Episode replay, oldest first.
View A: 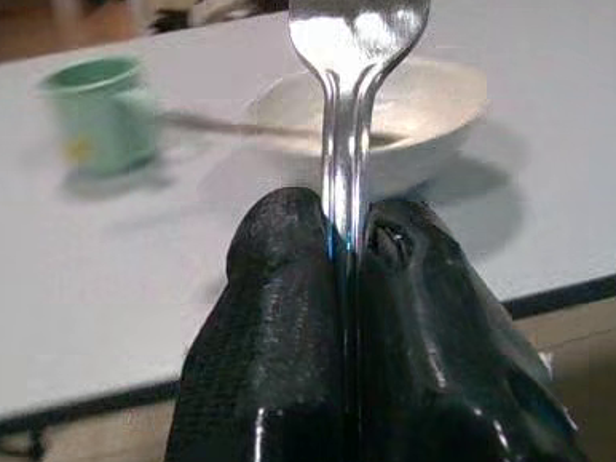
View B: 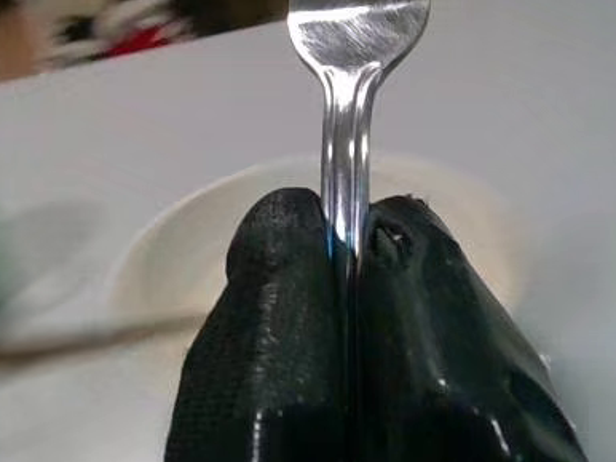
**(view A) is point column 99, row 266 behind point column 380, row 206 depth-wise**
Yes

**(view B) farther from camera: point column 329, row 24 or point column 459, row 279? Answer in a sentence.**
As for point column 329, row 24 and point column 459, row 279, the farther away is point column 329, row 24.

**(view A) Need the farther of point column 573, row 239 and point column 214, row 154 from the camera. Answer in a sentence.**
Of point column 573, row 239 and point column 214, row 154, the more distant from the viewpoint is point column 214, row 154.

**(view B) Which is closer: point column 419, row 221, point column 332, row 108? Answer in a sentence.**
Between point column 419, row 221 and point column 332, row 108, the one more in the foreground is point column 419, row 221.

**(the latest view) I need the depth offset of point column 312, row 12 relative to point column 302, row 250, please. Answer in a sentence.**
The additional distance from the camera to point column 312, row 12, beyond point column 302, row 250, is 0.036 m.

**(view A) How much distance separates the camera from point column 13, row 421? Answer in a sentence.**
From the lens, point column 13, row 421 is about 0.313 m away.

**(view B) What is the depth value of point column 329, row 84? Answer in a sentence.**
Measured from the camera, point column 329, row 84 is 0.112 m away.

